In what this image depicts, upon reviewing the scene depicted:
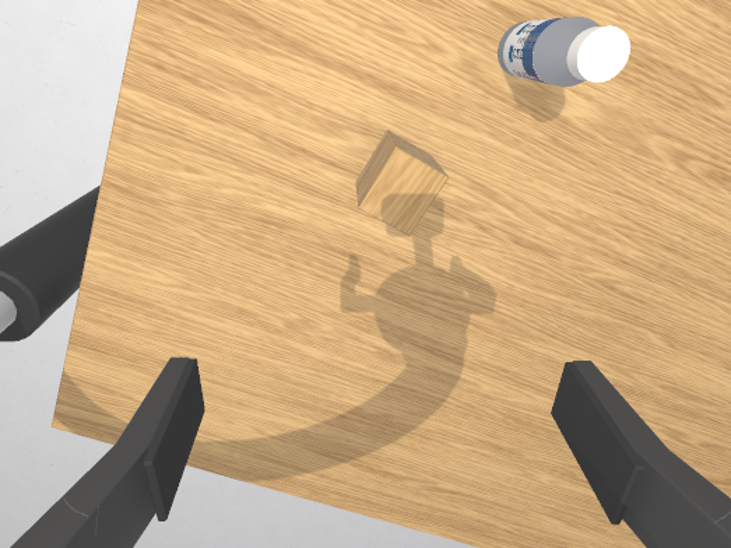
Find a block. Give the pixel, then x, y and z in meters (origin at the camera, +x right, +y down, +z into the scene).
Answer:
(399, 183), at (0.025, -0.070, 0.352)

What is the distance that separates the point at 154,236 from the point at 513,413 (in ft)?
1.50

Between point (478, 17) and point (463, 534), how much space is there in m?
0.66

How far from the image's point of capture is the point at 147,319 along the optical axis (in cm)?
48.3

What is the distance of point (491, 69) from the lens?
1.266 ft

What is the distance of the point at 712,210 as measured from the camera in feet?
1.51

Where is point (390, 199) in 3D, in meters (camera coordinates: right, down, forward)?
(0.018, -0.059, 0.358)

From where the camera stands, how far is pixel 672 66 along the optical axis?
1.293 ft

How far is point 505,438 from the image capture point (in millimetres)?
591

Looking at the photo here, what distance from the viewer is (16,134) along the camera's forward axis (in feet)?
3.37

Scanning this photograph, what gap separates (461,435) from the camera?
1.921 ft

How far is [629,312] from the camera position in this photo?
0.51 m

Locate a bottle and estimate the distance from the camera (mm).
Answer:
(563, 51), 283 mm

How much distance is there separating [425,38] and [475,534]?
65.0 centimetres

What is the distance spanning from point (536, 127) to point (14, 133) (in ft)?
3.89

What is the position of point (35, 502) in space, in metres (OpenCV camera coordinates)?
(-1.202, 0.826, 1.626)
